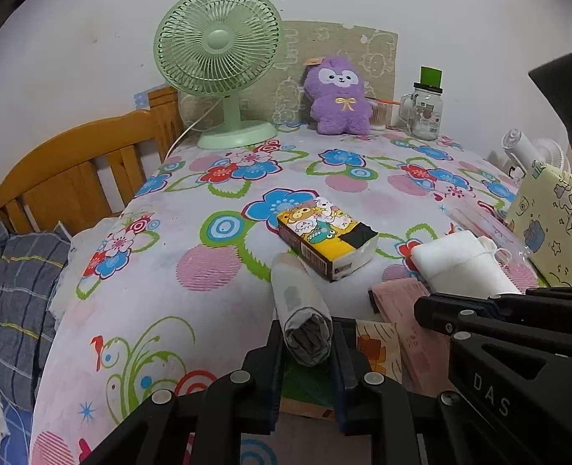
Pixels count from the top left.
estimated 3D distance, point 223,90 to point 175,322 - 39.4 cm
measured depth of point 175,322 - 16.0 cm
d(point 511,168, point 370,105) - 54.2 cm
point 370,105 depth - 52.4 cm
